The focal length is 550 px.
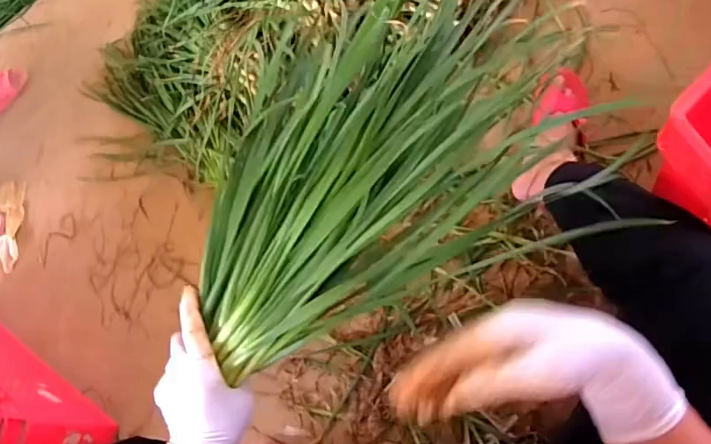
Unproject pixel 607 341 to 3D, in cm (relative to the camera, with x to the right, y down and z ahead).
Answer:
(15.5, 7.9, 30.8)

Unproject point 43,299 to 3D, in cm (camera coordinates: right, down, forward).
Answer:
(-63.2, 18.3, 97.8)

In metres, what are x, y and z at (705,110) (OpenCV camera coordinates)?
(0.356, -0.098, 0.459)

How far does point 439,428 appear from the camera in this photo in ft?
2.413

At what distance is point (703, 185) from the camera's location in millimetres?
488

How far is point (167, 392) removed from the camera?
1.401ft

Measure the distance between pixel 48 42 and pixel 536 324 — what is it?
137.6 cm

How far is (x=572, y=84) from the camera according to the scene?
31.77 inches

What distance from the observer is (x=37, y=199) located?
1042 millimetres

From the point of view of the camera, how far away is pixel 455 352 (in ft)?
1.044

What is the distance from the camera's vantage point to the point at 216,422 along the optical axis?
16.25 inches

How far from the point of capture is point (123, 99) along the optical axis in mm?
1047

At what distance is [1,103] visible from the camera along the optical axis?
3.766ft
